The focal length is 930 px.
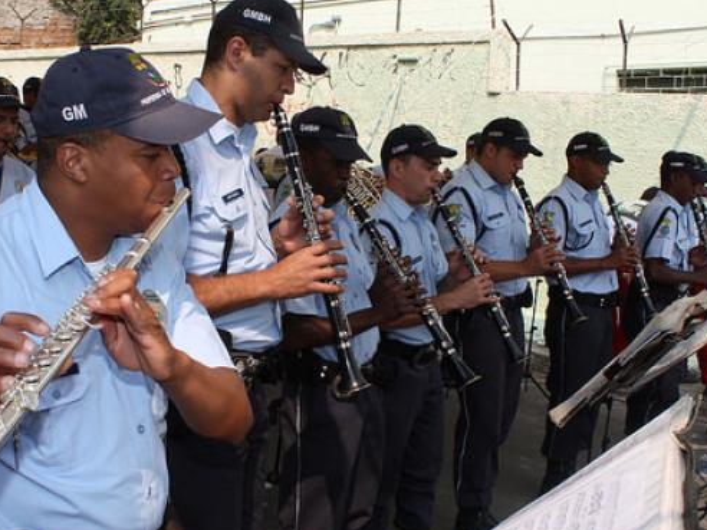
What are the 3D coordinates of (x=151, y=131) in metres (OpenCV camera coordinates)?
(-0.42, -0.28, 1.95)

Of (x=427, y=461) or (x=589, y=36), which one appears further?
(x=589, y=36)

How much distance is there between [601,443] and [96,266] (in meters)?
6.14

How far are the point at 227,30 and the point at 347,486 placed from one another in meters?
1.86

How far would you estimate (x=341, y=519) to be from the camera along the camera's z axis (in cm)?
384

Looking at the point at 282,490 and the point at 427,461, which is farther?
the point at 427,461

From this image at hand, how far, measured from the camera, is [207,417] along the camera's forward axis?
2024 millimetres

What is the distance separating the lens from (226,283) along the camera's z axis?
3003mm

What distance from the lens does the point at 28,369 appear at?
158cm

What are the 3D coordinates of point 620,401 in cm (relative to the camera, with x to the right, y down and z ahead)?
(252, 129, 882)

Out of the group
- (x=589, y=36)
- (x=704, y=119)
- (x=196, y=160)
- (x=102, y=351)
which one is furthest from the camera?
(x=589, y=36)

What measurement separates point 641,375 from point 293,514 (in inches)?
69.2

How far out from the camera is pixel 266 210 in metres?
3.44

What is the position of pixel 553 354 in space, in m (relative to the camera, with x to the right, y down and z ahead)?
(1.36, 0.61, 6.35)

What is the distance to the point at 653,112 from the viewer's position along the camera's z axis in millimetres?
10142

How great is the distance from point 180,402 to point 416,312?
2.42 metres

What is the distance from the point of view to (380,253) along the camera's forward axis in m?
4.48

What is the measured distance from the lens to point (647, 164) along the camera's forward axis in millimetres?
10220

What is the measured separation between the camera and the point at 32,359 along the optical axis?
1582mm

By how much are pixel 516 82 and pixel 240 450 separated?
359 inches

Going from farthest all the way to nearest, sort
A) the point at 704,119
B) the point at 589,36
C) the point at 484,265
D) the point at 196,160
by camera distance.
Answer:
1. the point at 589,36
2. the point at 704,119
3. the point at 484,265
4. the point at 196,160

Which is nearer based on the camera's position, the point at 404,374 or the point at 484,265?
the point at 404,374

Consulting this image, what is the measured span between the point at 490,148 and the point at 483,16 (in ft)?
33.6
